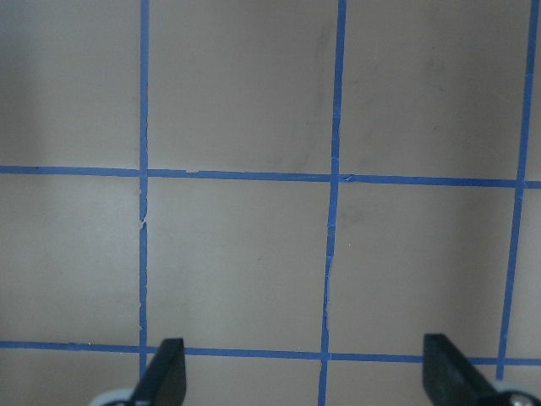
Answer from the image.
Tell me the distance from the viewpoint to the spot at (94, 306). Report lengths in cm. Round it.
It's roughly 52 centimeters from the lens.
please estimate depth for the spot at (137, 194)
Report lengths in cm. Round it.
I'd say 50 centimeters.
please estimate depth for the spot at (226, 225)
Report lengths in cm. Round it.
Depth: 51 centimeters.
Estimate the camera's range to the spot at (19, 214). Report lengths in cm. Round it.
Depth: 51 centimeters.
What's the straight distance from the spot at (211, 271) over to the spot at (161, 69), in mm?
Approximately 263 millimeters.
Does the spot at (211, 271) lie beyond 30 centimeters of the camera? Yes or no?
Yes.
